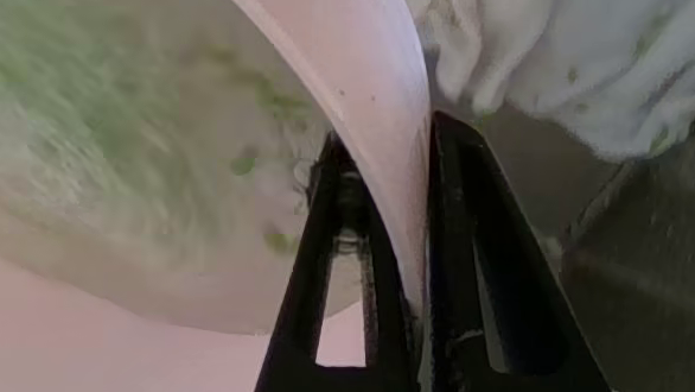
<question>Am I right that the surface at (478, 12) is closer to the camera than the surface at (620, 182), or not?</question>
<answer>Yes</answer>
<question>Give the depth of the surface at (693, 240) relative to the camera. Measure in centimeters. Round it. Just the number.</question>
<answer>35</answer>
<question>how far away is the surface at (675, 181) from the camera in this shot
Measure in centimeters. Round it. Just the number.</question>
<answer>38</answer>
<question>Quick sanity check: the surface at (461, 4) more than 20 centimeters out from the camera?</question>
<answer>Yes</answer>
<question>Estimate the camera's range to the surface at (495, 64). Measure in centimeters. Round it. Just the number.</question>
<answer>40</answer>
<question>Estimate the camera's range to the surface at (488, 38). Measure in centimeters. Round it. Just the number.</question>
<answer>39</answer>
